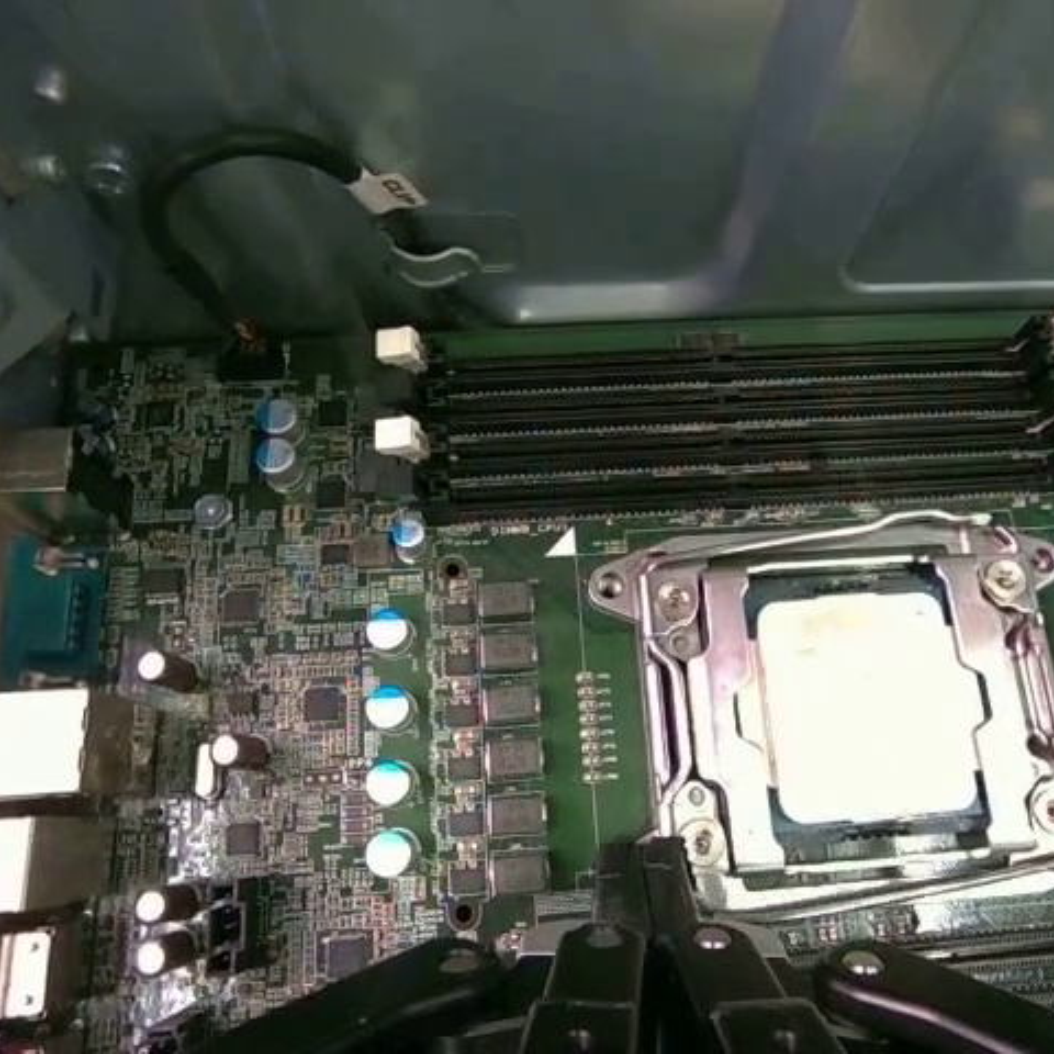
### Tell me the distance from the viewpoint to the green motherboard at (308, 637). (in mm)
Roughly 177 mm from the viewpoint.

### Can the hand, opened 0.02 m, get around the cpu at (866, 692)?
no

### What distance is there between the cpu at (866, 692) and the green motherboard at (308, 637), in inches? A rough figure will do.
They're about 4 in apart.

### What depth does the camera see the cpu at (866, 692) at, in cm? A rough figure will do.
I'd estimate 17 cm.

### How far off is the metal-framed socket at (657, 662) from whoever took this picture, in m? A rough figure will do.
About 0.18 m.

